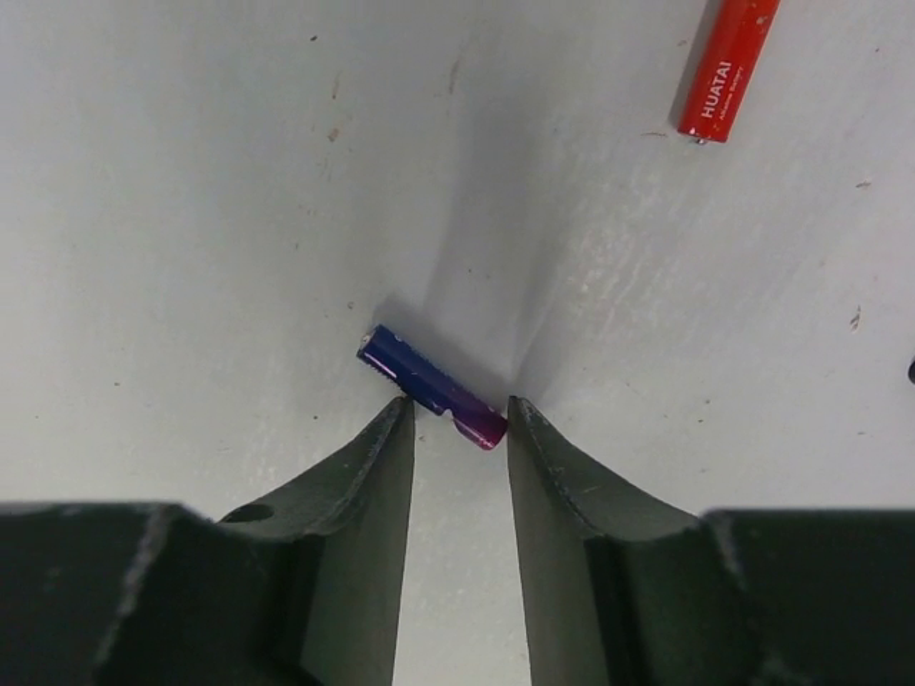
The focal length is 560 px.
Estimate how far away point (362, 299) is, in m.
0.14
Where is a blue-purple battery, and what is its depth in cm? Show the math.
Position in the image: (429, 386)
Endpoints: (366, 338), (501, 440)
Size in pixels = √((501 - 366)² + (440 - 338)²) = 169 px
Actual size ≈ 4.4 cm
Depth = focal length · actual size / size in pixels = 560 · 4.4 / 169 = 14.6 cm
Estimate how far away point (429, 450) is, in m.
0.16
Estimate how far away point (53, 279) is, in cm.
13.9
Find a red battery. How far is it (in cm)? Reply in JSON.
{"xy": [728, 67], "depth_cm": 10.7}
